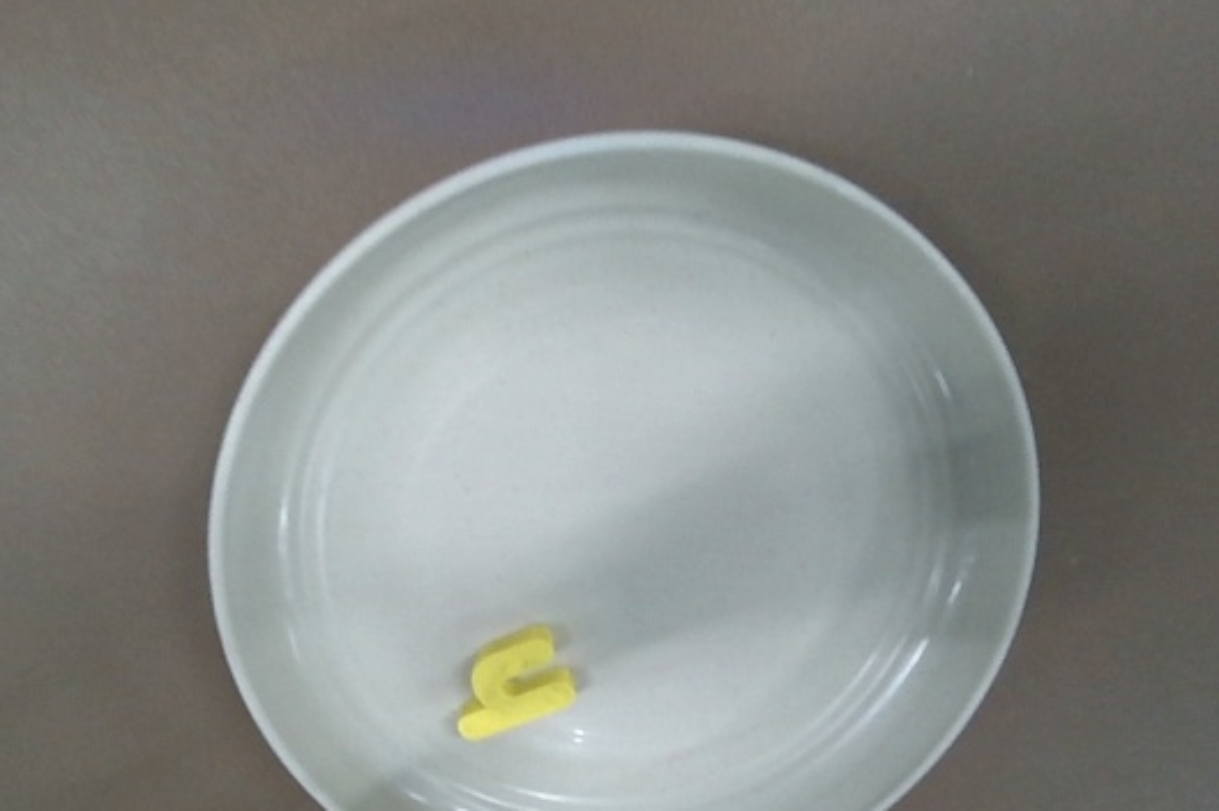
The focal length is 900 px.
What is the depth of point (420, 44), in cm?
19.1
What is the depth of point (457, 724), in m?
0.24
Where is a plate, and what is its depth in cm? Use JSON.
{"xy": [646, 395], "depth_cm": 21.8}
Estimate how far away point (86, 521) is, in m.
0.22
